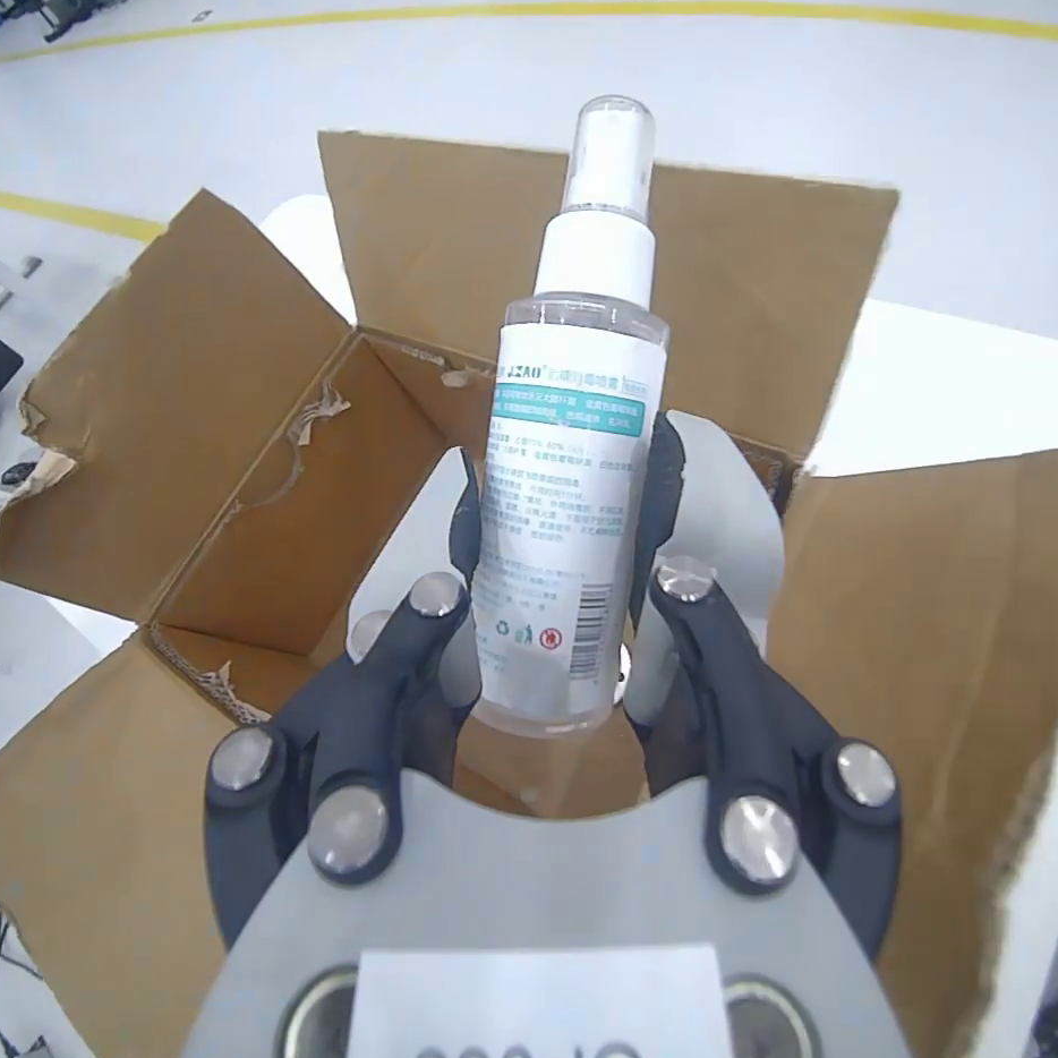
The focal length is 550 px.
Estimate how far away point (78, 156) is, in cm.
236.6
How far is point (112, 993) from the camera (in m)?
0.191
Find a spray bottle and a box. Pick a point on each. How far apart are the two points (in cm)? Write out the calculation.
Spray bottle: pixel (583, 351), depth ≈ 11.2 cm
Box: pixel (247, 443), depth ≈ 33.6 cm
Difference across the image ≈ 20.5 cm
Depth difference = 33.6 - 11.2 = 22.4 cm
Total distance = √(difference across the image² + depth difference²) = √(20.5² + 22.4²) = 30.4 cm
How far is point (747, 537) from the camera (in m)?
0.098
